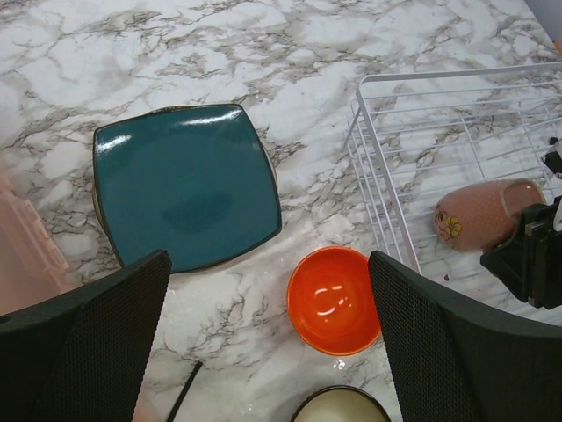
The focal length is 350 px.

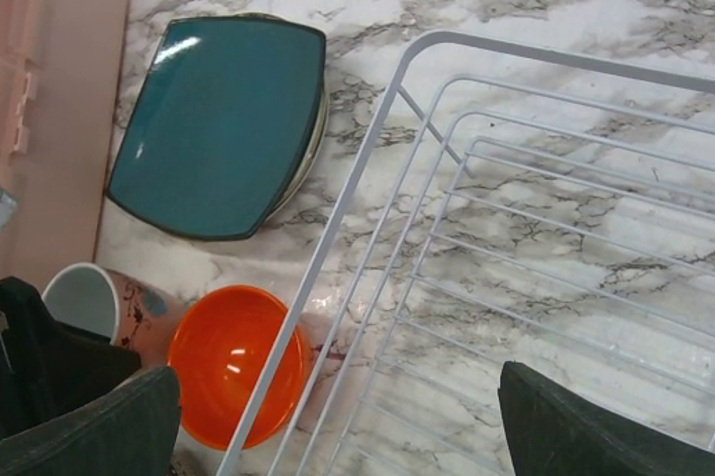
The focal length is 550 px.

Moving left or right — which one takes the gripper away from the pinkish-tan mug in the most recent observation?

right

